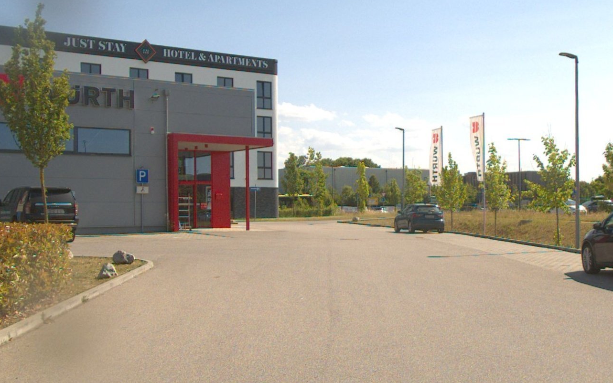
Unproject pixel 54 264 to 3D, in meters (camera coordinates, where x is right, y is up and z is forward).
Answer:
(-3.54, -0.97, 11.00)

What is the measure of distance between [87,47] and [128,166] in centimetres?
3248

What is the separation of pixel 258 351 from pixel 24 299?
359 cm

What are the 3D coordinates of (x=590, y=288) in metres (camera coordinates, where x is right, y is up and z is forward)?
(4.89, -1.60, 13.08)

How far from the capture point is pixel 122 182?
116 ft

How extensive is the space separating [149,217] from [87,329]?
26930 millimetres

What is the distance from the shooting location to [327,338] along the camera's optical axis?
8.61 metres

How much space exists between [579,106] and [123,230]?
20649 millimetres

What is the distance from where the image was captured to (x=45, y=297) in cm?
1118

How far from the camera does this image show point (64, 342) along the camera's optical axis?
8.50 m

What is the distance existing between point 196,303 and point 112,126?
81.1ft

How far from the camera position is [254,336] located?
8.72 meters

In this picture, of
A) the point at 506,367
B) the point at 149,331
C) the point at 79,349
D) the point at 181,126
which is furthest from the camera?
the point at 181,126

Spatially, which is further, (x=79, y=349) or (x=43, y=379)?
(x=79, y=349)

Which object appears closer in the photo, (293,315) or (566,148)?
(293,315)

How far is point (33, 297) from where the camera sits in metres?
10.4

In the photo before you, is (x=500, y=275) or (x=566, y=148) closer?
(x=500, y=275)

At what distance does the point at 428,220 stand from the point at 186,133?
1225 centimetres

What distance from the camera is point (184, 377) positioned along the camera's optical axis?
6.77 meters

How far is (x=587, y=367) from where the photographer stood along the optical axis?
23.0ft

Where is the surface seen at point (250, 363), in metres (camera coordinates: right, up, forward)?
(-0.53, -1.54, 7.26)

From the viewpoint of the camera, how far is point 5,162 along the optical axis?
32526 millimetres

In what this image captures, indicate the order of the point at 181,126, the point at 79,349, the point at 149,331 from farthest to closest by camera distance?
the point at 181,126 → the point at 149,331 → the point at 79,349
